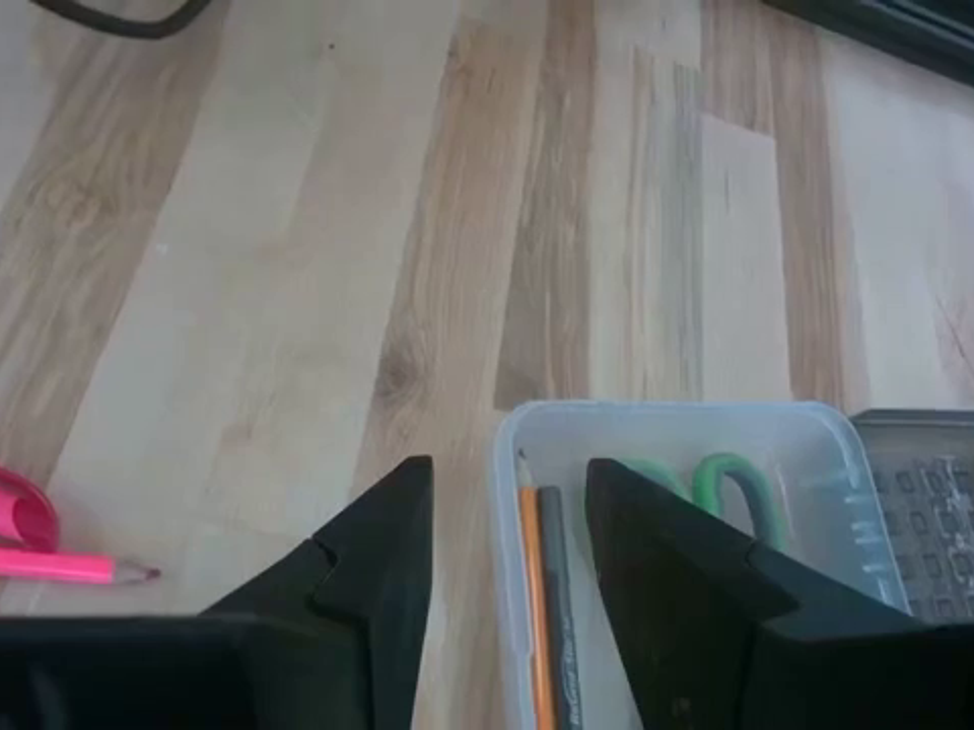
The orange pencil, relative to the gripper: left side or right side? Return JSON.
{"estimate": "right"}
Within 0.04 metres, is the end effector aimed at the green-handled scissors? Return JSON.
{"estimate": false}
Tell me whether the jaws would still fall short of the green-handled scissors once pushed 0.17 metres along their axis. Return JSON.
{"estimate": false}
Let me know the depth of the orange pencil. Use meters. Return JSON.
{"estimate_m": 0.206}
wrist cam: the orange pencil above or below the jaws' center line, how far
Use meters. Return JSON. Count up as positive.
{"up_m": -0.101}
